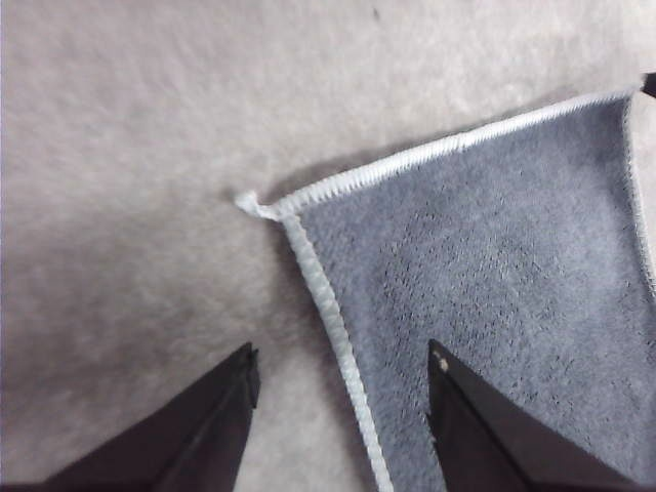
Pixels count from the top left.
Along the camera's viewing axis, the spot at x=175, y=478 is 7.4 centimeters out.
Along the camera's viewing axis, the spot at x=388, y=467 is 15.3 centimeters out.
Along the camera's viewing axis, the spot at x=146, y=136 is 12.4 centimeters out.
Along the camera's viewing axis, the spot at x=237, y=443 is 10.5 centimeters out.
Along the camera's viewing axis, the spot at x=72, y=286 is 10.9 centimeters out.
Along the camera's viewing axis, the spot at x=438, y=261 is 17.8 centimeters out.
